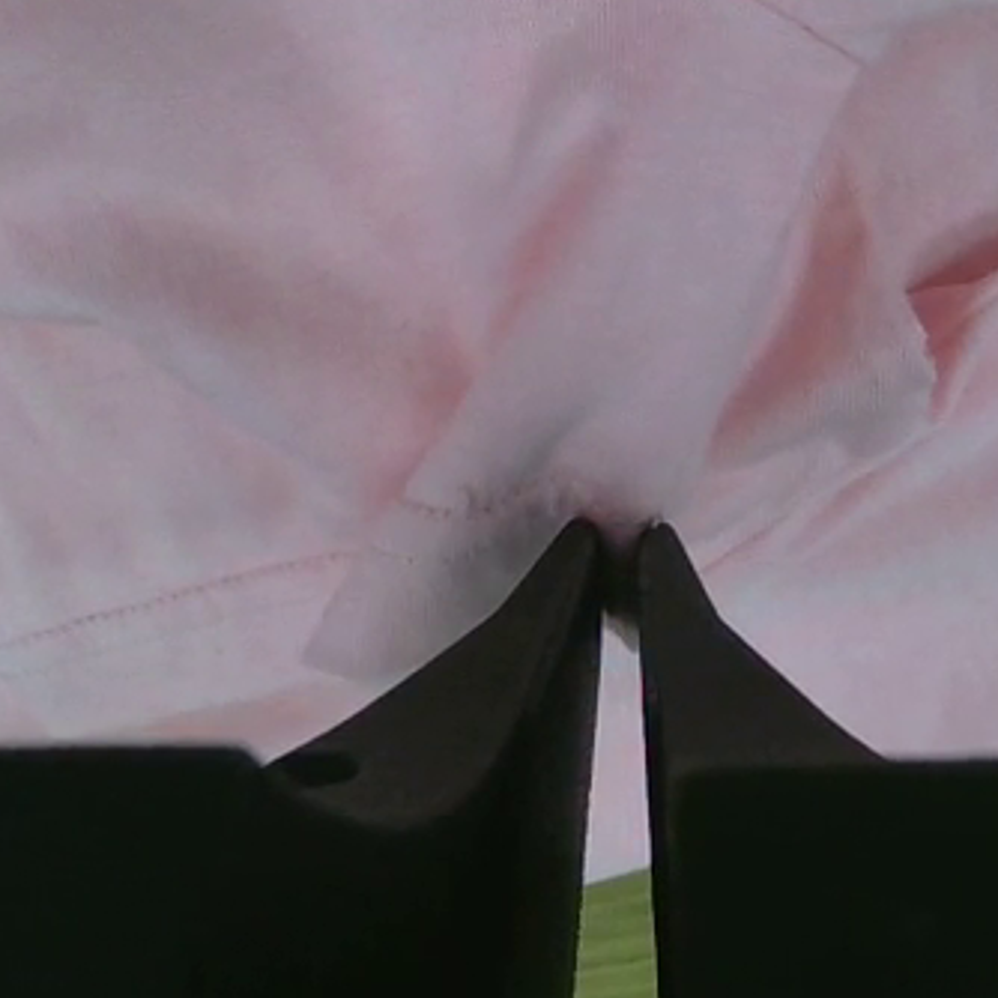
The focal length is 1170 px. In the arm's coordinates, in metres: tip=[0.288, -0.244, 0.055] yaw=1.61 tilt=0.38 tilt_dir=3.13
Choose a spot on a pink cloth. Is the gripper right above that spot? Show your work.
Pink cloth: at (972, 144)
Spot straight below the gripper: (617, 469)
Offset right in the image ≈ 0.050 m
Offset up in the image ≈ 0.042 m
Image right, in the arm's axes = (cos(yaw), sin(yaw)) = (cos(1.61), sin(1.61)) = (-0.039, 0.999)
Image up, in the arm's axes = (-sin(yaw), cos(yaw)) = (-0.999, -0.039)
Move = offset right × image right + offset up × image up = 0.050 × (-0.039, 0.999) + 0.042 × (-0.999, -0.039) = (-0.044, 0.048) m
New position = tip + move = (0.288, -0.244) + (-0.044, 0.048) = (0.244, -0.196) m
Length of the move = √((-0.044)² + 0.048²) = 0.065 m
Lined up (within 0.02 m)? 0.065 ≥ 0.02, so no
